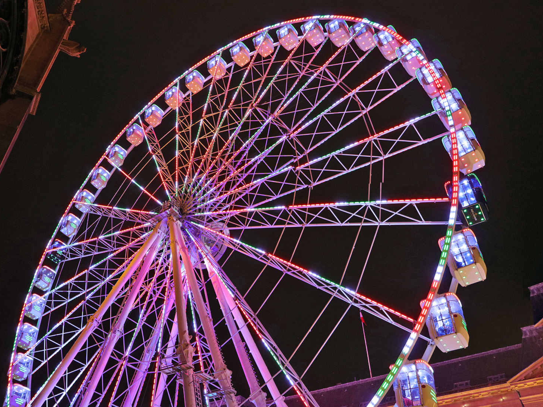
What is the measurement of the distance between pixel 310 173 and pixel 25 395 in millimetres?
12426

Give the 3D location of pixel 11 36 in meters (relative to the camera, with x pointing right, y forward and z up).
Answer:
(-5.90, 11.69, 3.79)

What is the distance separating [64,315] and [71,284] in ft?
4.19

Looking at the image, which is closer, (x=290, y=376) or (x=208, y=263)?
(x=290, y=376)

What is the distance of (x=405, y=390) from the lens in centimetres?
1132

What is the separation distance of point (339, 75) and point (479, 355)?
16.9 metres

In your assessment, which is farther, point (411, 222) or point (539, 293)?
point (539, 293)

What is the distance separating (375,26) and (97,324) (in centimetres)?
1243

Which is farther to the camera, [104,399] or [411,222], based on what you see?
[104,399]

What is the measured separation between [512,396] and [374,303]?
43.4 feet

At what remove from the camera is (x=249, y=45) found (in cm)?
2280

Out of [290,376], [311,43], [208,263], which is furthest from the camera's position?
[311,43]

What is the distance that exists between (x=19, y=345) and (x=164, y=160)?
831 centimetres

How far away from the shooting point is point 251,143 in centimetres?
1708

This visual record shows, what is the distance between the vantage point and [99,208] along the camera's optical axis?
19.2 metres

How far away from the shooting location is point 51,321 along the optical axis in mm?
24945

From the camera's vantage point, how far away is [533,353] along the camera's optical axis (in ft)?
78.0

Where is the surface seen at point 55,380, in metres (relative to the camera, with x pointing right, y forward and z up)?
(-5.30, 12.64, -4.34)

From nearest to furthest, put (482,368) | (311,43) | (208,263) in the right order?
1. (208,263)
2. (311,43)
3. (482,368)

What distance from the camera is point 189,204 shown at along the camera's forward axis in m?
16.2

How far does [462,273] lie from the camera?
13016 mm

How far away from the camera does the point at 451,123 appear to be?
1424 cm

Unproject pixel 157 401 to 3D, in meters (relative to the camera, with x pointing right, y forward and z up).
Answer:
(-3.20, 14.38, -5.57)
